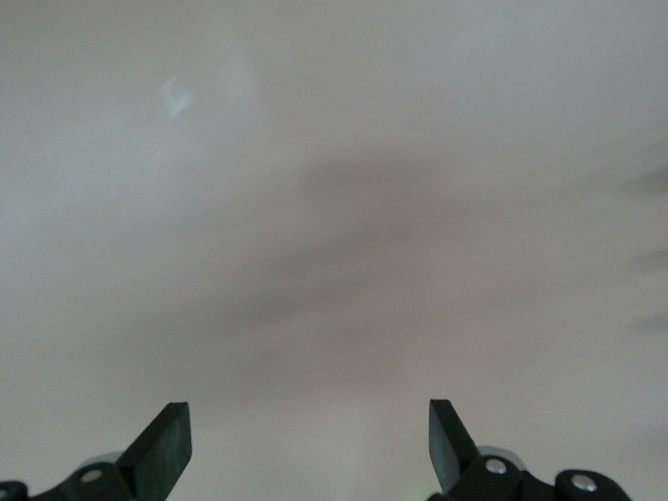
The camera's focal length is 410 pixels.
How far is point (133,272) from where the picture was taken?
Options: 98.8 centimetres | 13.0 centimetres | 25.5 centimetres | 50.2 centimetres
50.2 centimetres
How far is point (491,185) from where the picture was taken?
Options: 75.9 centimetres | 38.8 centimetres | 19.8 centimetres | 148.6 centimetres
38.8 centimetres
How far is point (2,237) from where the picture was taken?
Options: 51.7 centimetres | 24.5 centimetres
51.7 centimetres
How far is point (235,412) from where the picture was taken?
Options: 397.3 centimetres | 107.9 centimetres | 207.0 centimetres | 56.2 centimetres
56.2 centimetres
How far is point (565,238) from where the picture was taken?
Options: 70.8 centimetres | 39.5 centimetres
39.5 centimetres
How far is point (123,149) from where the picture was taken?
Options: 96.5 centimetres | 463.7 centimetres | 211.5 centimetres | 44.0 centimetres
44.0 centimetres
